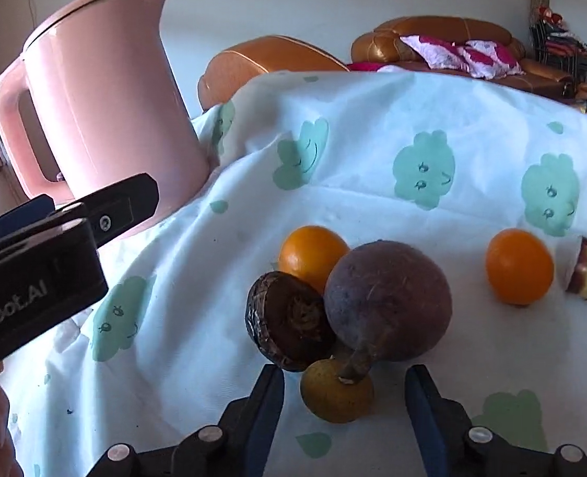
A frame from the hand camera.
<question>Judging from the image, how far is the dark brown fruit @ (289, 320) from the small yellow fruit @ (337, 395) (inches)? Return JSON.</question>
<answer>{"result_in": 1.4}</answer>
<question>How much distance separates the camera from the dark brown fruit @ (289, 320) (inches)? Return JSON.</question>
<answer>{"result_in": 4.9}</answer>
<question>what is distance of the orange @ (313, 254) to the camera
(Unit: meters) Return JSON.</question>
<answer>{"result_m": 0.148}</answer>
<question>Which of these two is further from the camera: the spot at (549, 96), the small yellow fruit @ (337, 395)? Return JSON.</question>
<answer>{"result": "spot at (549, 96)"}</answer>
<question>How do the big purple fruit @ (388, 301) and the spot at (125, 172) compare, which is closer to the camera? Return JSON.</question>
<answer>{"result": "big purple fruit @ (388, 301)"}</answer>
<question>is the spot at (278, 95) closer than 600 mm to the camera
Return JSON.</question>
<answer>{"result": true}</answer>
